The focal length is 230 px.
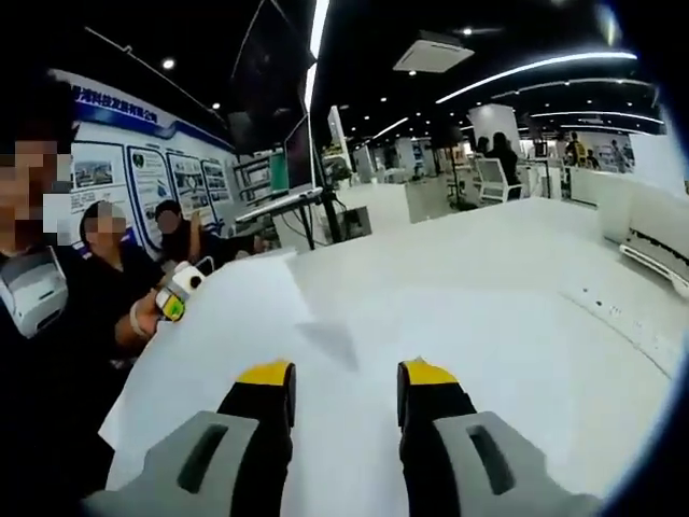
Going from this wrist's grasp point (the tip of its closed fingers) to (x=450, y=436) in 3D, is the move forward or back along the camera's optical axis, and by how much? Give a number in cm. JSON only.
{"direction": "back", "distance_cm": 7.8}

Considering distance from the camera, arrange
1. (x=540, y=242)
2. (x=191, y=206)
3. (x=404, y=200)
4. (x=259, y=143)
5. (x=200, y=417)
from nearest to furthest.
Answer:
1. (x=200, y=417)
2. (x=540, y=242)
3. (x=259, y=143)
4. (x=404, y=200)
5. (x=191, y=206)

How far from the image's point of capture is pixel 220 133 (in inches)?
142.02

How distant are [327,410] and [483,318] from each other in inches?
7.30

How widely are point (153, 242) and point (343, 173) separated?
8.705 feet

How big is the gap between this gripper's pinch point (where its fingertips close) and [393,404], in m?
0.07

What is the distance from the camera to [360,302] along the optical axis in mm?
307

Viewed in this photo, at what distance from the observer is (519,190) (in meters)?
2.01

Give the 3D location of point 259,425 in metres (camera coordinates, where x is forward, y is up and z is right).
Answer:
(0.056, -0.054, -0.028)

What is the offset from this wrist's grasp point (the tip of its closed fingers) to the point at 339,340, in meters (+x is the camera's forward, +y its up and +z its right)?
(0.113, -0.032, -0.018)

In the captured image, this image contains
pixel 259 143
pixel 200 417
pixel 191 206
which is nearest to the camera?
pixel 200 417

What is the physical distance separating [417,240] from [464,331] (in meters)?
0.31

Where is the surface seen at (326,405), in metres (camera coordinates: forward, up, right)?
(0.162, -0.120, -0.015)

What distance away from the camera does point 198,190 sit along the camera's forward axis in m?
2.66

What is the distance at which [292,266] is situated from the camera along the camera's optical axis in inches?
19.82

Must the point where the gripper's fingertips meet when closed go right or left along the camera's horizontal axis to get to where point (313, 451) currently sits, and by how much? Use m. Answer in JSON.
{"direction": "left", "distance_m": 0.034}

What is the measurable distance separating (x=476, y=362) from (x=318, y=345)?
166 mm

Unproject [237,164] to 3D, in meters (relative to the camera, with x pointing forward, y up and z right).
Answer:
(4.761, 2.390, -2.641)

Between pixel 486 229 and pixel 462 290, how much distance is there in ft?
0.91

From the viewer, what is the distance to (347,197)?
1985 mm

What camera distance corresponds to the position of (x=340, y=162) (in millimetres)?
3235

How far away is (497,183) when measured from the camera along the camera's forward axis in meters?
2.17

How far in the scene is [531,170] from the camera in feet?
7.01

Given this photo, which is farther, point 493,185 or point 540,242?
point 493,185

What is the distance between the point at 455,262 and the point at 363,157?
3.61 meters

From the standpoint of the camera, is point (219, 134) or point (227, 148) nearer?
point (219, 134)

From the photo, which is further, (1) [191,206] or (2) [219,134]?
(2) [219,134]
